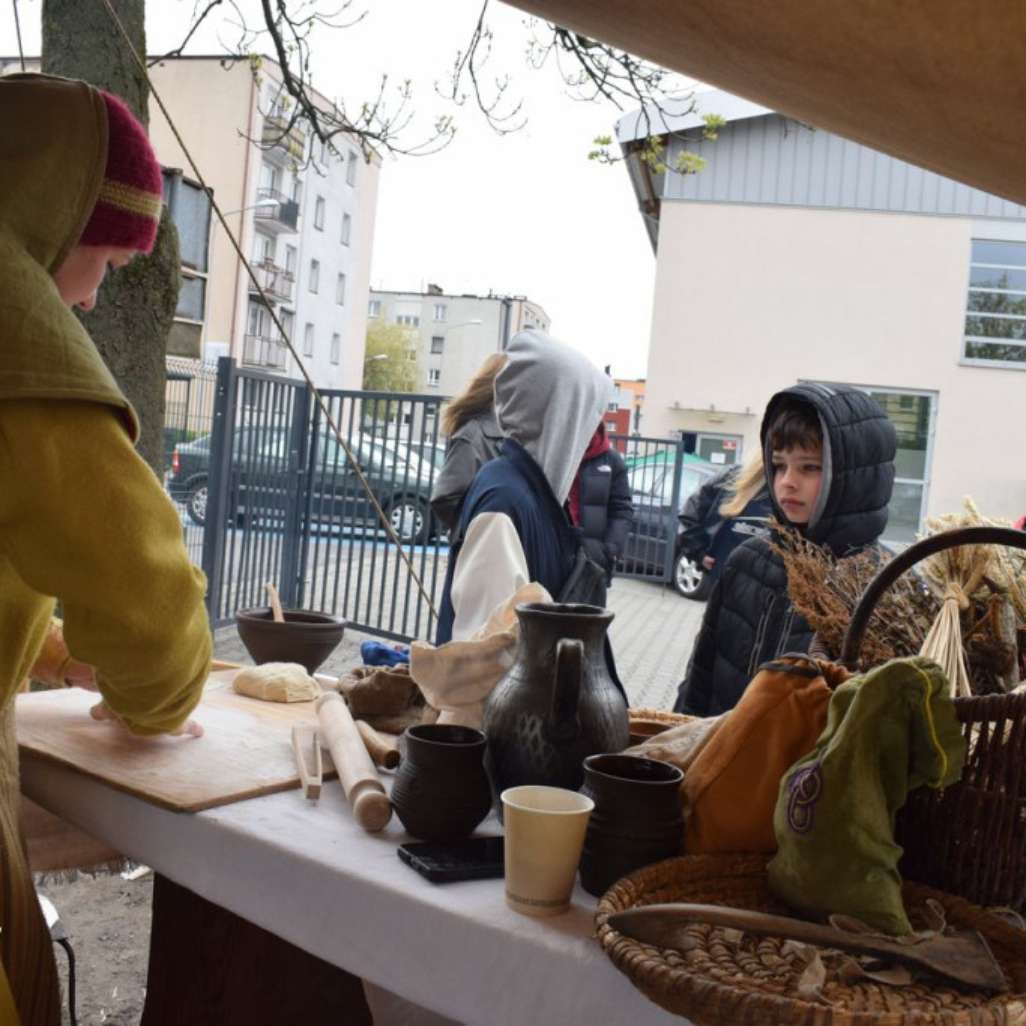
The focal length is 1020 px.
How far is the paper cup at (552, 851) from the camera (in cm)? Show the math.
Endpoints: (547, 786), (547, 917)
Real size ≈ 15.1 cm
Size in pixels = 917 - 786 = 131 px
Distance from the camera = focal length * real size / size in pixels = 1020 * 15.1 / 131 = 117.6 cm
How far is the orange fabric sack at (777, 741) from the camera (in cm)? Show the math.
Endpoints: (797, 656), (709, 854)
Real size ≈ 26.9 cm
Size in pixels = sqrt((797 - 709)^2 + (854 - 656)^2) = 217 px
Distance from the camera = focal length * real size / size in pixels = 1020 * 26.9 / 217 = 126.4 cm
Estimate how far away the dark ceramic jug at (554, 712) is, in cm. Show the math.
Endpoints: (557, 603), (557, 788)
Real size ≈ 25.1 cm
Size in pixels = 788 - 603 = 185 px
Distance from the camera = focal length * real size / size in pixels = 1020 * 25.1 / 185 = 138.4 cm
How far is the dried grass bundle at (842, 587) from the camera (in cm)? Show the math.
Endpoints: (789, 598), (938, 599)
Real size ≈ 22.5 cm
Size in pixels = sqrt((938 - 789)^2 + (599 - 598)^2) = 149 px
Distance from the camera = focal length * real size / size in pixels = 1020 * 22.5 / 149 = 154.0 cm
